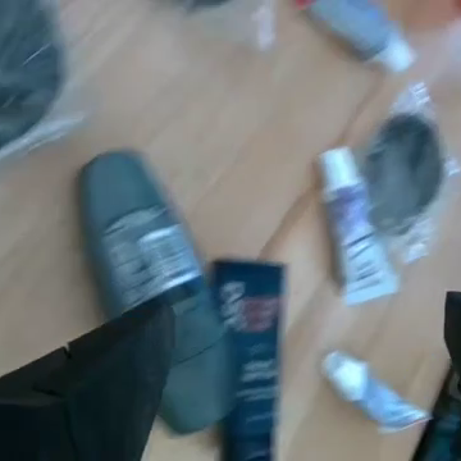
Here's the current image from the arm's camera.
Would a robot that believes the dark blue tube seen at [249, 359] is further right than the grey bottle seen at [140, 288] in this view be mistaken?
no
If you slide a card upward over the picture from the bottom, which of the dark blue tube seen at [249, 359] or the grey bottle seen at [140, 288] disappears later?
the grey bottle
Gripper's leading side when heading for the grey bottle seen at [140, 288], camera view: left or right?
left
